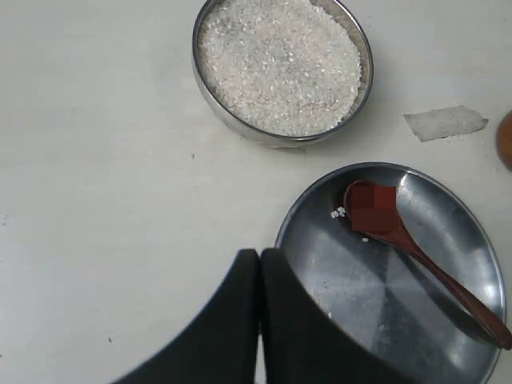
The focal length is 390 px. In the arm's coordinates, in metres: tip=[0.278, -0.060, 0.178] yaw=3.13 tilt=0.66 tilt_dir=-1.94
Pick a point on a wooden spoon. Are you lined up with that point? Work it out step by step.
Wooden spoon: at (416, 251)
Going straight down, the gripper lands at: (191, 277)
Offset right in the image ≈ 0.178 m
Offset up in the image ≈ 0.020 m
Image right, in the arm's axes = (cos(yaw), sin(yaw)) = (cos(3.13), sin(3.13)) = (-1.000, 0.012)
Image up, in the arm's axes = (-sin(yaw), cos(yaw)) = (-0.012, -1.000)
Move = offset right × image right + offset up × image up = 0.178 × (-1.000, 0.012) + 0.020 × (-0.012, -1.000) = (-0.178, -0.018) m
Goal = tip + move = (0.278, -0.060) + (-0.178, -0.018) = (0.100, -0.078) m
Length of the move = √((-0.178)² + (-0.018)²) = 0.179 m
Lined up (within 0.02 m)? 0.179 ≥ 0.02, so no
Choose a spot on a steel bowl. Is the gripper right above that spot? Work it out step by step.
Steel bowl: at (282, 70)
Going straight down, the gripper lands at: (191, 277)
Offset right in the image ≈ 0.054 m
Offset up in the image ≈ 0.148 m
Image right, in the arm's axes = (cos(yaw), sin(yaw)) = (cos(3.13), sin(3.13)) = (-1.000, 0.012)
Image up, in the arm's axes = (-sin(yaw), cos(yaw)) = (-0.012, -1.000)
Move = offset right × image right + offset up × image up = 0.054 × (-1.000, 0.012) + 0.148 × (-0.012, -1.000) = (-0.056, -0.147) m
Goal = tip + move = (0.278, -0.060) + (-0.056, -0.147) = (0.222, -0.207) m
Length of the move = √((-0.056)² + (-0.147)²) = 0.157 m
Lined up (within 0.02 m)? 0.157 ≥ 0.02, so no
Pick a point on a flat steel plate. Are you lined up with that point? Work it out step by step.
Flat steel plate: at (376, 320)
Going straight down, the gripper lands at: (191, 277)
Offset right in the image ≈ 0.146 m
Offset up in the image ≈ -0.032 m
Image right, in the arm's axes = (cos(yaw), sin(yaw)) = (cos(3.13), sin(3.13)) = (-1.000, 0.012)
Image up, in the arm's axes = (-sin(yaw), cos(yaw)) = (-0.012, -1.000)
Move = offset right × image right + offset up × image up = 0.146 × (-1.000, 0.012) + (-0.032) × (-0.012, -1.000) = (-0.146, 0.034) m
Goal = tip + move = (0.278, -0.060) + (-0.146, 0.034) = (0.132, -0.026) m
Length of the move = √((-0.146)² + 0.034²) = 0.150 m
Lined up (within 0.02 m)? 0.150 ≥ 0.02, so no
